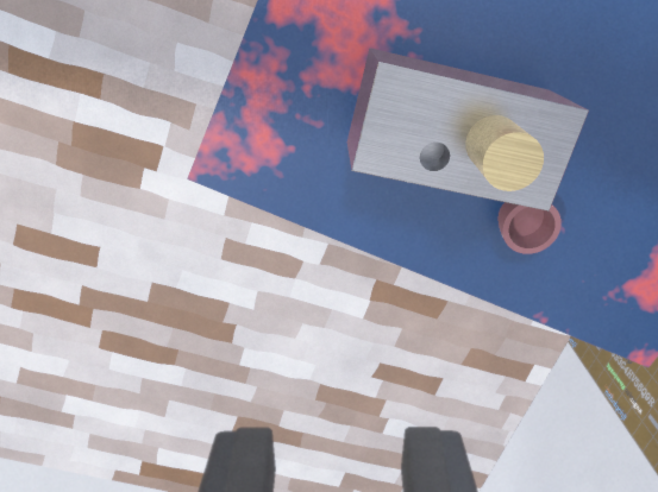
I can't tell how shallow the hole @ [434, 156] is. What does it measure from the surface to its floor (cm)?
1.5

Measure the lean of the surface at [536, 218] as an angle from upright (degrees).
89

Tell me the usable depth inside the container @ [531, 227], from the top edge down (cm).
1.5

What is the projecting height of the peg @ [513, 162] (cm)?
3.4

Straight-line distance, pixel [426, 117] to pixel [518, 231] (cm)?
13.1

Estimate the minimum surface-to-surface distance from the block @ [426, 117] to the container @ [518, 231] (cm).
0.9

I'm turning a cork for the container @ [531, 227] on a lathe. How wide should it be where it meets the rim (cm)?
3.0

